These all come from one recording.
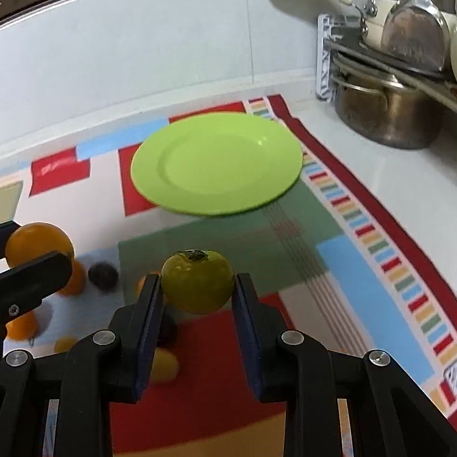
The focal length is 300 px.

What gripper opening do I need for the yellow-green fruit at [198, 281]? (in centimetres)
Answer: 2.8 centimetres
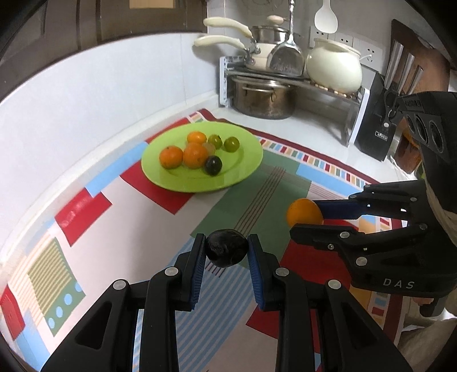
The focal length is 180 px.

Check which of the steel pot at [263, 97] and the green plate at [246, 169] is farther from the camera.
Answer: the steel pot
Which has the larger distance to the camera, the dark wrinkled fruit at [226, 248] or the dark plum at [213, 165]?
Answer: the dark plum
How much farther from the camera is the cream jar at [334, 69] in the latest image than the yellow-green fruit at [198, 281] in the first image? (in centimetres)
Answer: 15.4 centimetres
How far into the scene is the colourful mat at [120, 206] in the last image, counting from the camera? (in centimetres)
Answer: 23.8 centimetres
